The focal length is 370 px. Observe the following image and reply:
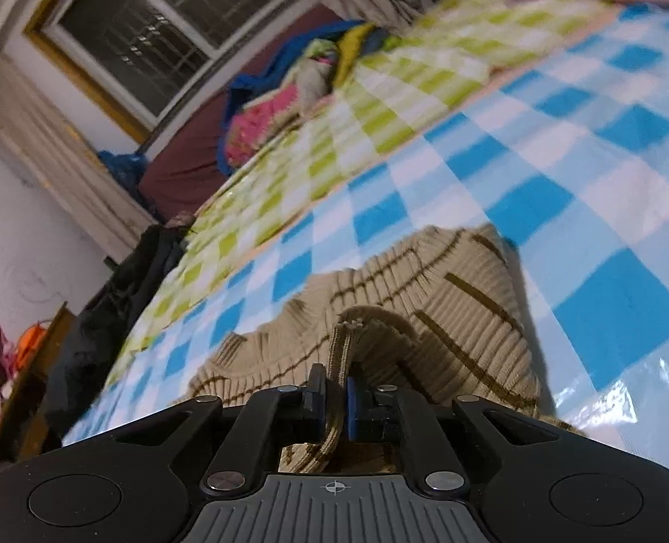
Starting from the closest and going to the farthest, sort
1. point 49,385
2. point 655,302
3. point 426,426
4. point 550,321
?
point 426,426 → point 655,302 → point 550,321 → point 49,385

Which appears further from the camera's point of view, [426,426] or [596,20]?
[596,20]

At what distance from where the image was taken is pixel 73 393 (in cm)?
73.5

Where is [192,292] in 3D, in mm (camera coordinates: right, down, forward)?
(-249, 36, 621)

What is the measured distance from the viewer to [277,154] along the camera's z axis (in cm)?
93.8

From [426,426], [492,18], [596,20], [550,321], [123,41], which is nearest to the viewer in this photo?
[426,426]

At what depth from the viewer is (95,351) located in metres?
0.748

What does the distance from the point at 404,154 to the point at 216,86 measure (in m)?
1.940

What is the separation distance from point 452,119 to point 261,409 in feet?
1.349

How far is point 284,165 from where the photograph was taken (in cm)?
77.2

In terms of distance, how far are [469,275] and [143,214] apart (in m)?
2.383

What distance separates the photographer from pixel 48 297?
1.752 metres

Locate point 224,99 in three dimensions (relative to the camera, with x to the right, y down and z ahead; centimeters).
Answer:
(-60.4, -94.6, 182.8)

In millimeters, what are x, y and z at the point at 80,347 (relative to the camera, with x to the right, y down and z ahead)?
(-615, 179, 735)

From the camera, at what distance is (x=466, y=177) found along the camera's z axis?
303 mm

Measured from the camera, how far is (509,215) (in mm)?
234

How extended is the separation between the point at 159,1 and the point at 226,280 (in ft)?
7.537

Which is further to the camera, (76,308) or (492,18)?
(76,308)

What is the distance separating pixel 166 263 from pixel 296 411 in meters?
0.929

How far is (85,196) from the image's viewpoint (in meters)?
1.979

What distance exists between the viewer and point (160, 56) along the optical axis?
1957 mm

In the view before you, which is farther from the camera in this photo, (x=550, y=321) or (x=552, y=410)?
(x=550, y=321)

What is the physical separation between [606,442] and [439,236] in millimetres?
177
